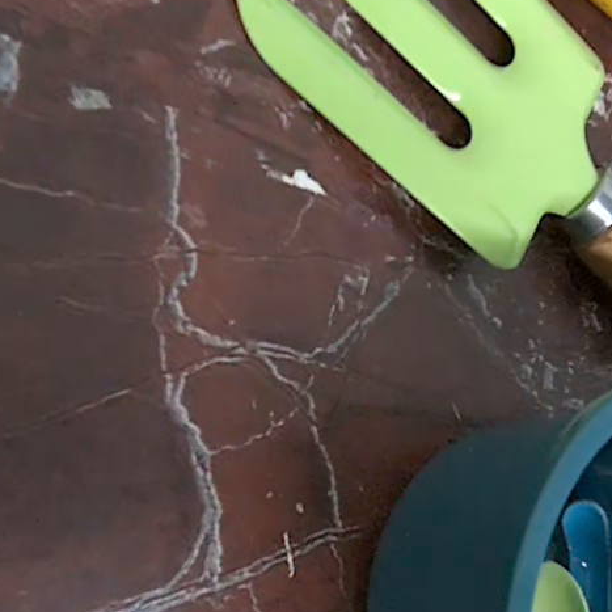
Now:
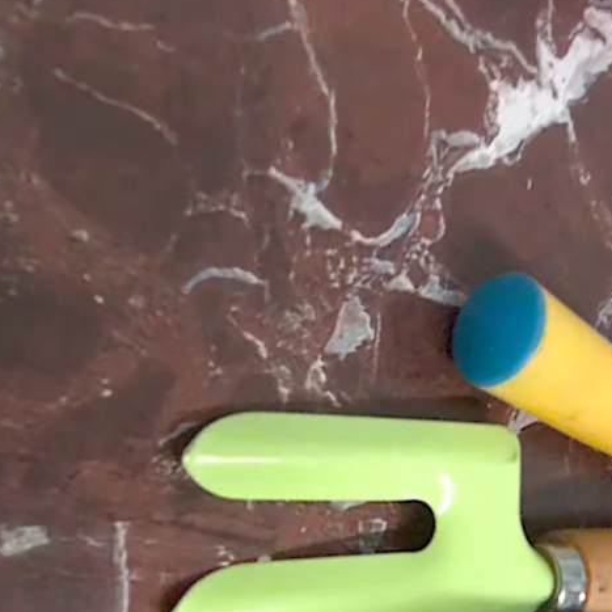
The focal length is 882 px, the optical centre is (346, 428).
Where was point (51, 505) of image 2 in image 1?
[112, 78]
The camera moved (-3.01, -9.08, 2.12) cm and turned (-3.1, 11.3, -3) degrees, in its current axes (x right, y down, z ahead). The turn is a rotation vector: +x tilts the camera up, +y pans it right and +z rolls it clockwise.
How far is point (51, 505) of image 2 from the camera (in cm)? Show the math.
In image 1: (112, 78)
Lens distortion: small, but non-square pixels can throw off triangulation
Estimated depth ≈ 14.2 cm
